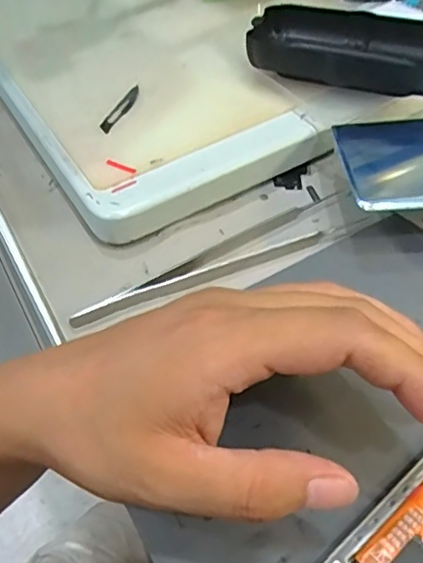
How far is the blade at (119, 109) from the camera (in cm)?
32.6
